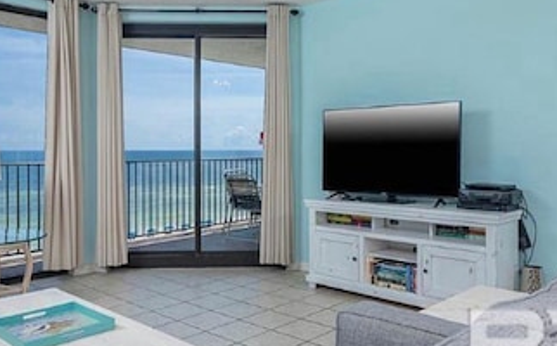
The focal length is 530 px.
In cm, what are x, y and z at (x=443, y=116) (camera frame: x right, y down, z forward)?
(114, -39, 376)

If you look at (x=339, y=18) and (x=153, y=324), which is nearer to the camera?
(x=153, y=324)

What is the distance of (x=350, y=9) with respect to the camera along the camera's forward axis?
15.1ft

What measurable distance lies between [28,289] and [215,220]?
3245 mm

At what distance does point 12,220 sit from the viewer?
5.18 meters

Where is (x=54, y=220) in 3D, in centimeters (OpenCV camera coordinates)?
(-191, 41, 447)

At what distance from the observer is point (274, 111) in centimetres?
487

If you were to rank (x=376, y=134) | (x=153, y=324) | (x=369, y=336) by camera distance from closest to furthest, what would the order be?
(x=369, y=336), (x=153, y=324), (x=376, y=134)

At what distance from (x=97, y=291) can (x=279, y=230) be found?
168 centimetres

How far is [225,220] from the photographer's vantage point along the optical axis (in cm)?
705

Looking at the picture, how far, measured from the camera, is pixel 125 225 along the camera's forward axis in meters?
4.85

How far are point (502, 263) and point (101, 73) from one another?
359cm

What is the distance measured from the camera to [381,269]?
3.90m

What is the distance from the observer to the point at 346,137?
4291 mm

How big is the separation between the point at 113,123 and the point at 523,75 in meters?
3.32

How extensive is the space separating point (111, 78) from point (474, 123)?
121 inches

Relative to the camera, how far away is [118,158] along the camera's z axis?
4.79 meters

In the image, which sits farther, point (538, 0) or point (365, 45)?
point (365, 45)

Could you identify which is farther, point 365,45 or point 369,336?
point 365,45

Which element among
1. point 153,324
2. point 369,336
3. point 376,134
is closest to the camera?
point 369,336

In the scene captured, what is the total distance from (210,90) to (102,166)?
1.29 metres

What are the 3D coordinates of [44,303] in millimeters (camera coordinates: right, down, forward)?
(-1072, 598, 2381)

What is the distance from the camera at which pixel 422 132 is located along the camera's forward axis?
386cm
